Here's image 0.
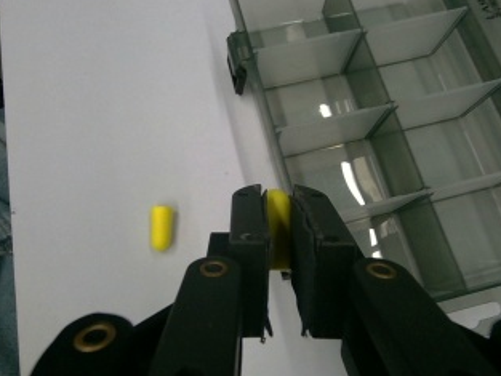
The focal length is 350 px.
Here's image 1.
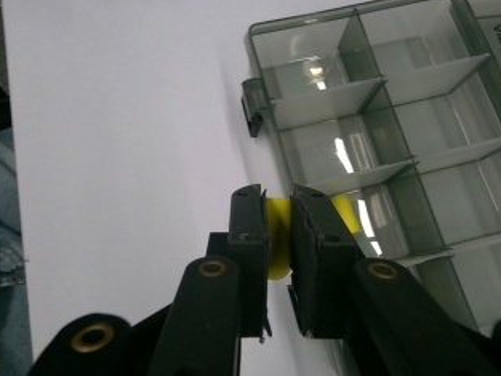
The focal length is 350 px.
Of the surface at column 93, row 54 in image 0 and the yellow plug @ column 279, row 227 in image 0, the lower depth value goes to the yellow plug @ column 279, row 227 in image 0.
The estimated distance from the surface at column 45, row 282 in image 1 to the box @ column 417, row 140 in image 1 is 0.244 meters.
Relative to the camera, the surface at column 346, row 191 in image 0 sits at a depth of 0.210 meters.
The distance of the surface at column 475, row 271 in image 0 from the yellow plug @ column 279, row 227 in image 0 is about 0.168 meters.
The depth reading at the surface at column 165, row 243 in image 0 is 0.192 meters.
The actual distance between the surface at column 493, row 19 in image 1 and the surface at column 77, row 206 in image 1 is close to 0.296 meters.
